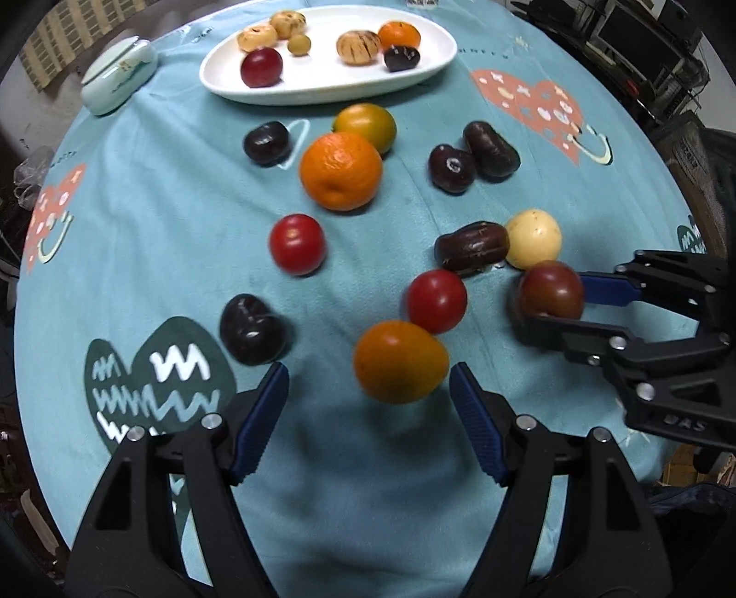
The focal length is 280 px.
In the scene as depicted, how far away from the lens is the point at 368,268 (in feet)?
0.503

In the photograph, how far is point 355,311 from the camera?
0.146 meters

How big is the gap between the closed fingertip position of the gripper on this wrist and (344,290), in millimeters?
42

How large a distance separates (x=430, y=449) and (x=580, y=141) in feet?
1.013

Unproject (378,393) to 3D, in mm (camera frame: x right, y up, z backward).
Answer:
(4, -43, -114)

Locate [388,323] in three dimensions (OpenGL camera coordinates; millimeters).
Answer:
(9, -13, -121)

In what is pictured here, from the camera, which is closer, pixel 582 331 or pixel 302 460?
pixel 582 331

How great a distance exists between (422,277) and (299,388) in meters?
0.081

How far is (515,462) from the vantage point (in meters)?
0.059

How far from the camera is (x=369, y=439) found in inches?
4.99

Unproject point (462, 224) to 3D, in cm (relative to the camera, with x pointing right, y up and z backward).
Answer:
(5.8, 4.1, -16.5)

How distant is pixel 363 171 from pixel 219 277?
0.100m

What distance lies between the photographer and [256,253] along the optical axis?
0.502ft

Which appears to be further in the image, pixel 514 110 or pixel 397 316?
pixel 514 110

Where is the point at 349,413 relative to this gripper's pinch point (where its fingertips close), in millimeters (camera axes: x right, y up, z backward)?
(-9, -25, 0)

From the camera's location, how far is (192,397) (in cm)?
12.7

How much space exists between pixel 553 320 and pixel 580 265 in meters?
0.090

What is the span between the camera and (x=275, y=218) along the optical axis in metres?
0.159

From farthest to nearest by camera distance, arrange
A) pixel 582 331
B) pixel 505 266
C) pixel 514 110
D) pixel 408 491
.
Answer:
pixel 514 110
pixel 505 266
pixel 408 491
pixel 582 331

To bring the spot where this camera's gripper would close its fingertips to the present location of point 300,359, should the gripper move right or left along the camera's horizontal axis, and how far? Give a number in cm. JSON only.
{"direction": "left", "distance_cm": 3.4}

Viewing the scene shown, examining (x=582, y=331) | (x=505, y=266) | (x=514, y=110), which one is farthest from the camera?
(x=514, y=110)

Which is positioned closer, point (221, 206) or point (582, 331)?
point (582, 331)

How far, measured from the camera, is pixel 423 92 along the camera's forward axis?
19.5 cm

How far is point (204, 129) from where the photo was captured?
0.597 ft

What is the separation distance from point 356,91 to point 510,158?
0.115 metres

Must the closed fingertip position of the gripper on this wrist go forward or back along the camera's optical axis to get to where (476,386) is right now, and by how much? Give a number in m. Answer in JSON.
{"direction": "back", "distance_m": 0.036}

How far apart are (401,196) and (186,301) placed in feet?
0.478
